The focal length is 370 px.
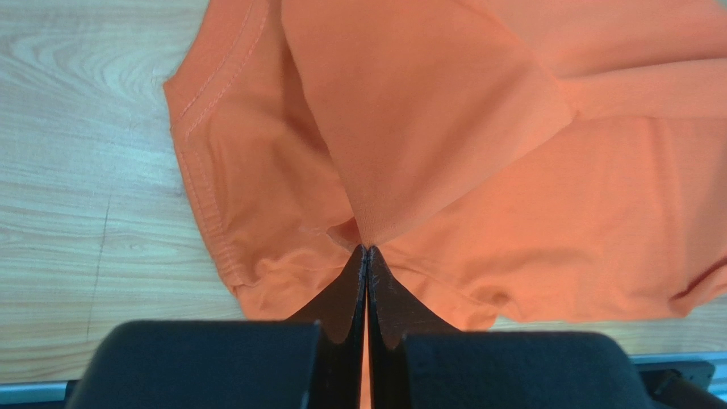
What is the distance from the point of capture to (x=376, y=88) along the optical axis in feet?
0.650

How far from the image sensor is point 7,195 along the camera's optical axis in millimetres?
173

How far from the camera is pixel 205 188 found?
19.8 centimetres

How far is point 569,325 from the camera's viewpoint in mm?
338

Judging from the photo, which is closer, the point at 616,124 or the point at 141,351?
the point at 141,351

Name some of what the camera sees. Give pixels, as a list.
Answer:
- cloth (443, 153)

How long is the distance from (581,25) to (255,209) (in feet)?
0.815

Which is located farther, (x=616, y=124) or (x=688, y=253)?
(x=688, y=253)

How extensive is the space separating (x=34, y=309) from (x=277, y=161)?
145 mm

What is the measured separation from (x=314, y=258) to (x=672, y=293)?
0.391m

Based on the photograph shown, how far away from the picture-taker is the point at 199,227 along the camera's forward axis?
20.1cm

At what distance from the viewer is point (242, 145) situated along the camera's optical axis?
202 mm

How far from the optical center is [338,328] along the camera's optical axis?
72 mm

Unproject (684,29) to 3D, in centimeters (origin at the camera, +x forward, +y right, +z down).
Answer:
(28.0, 24.3, -13.7)

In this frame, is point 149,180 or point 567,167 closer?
point 149,180

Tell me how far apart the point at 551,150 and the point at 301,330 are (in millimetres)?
295

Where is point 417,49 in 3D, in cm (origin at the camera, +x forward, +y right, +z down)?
(20.2, 2.7, -8.7)

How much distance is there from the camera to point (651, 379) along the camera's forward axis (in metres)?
0.411
